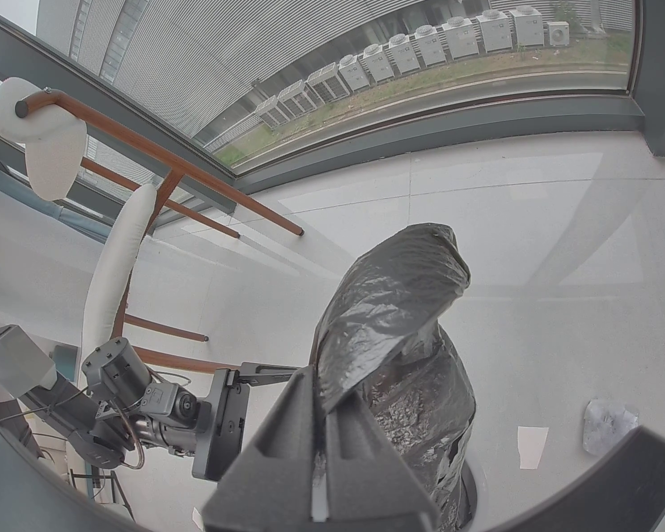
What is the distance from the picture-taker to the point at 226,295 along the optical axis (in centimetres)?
79.5

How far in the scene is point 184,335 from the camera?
2.323 ft

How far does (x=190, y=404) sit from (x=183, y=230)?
1.414m

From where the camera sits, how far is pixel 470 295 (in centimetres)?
39.4

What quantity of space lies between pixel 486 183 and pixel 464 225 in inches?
4.38

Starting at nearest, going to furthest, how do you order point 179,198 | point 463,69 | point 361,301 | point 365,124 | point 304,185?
point 361,301, point 463,69, point 365,124, point 304,185, point 179,198

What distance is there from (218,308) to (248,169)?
57.5cm

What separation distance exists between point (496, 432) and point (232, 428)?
416 millimetres

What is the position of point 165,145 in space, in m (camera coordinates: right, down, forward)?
(-0.618, -0.443, 0.653)

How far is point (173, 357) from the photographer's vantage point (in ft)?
1.250

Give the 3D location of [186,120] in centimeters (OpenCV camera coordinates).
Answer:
(-52.1, -51.7, 63.1)

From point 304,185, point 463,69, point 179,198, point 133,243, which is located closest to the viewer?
point 133,243

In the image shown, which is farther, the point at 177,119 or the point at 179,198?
the point at 179,198

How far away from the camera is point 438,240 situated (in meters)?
0.076

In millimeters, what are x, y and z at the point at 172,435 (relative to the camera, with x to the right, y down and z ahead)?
(-139, 155, 150)

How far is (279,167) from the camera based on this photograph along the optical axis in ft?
2.515

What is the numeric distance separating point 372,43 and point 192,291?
1.124 m

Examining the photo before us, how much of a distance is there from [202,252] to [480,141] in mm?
1155

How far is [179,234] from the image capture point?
128.1cm

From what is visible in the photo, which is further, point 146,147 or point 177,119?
point 177,119

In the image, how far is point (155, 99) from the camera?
1.743ft

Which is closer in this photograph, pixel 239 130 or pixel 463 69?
pixel 463 69

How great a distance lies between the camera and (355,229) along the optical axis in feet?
1.883
